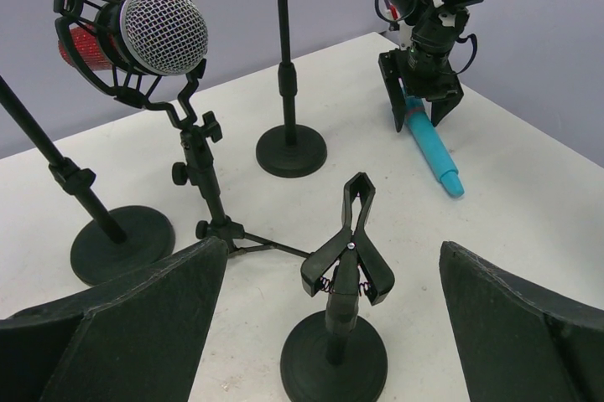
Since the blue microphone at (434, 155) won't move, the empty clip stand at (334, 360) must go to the right in the image to meet it.
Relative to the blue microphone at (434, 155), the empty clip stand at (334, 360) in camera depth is closer.
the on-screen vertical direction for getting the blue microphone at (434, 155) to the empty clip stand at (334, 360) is down
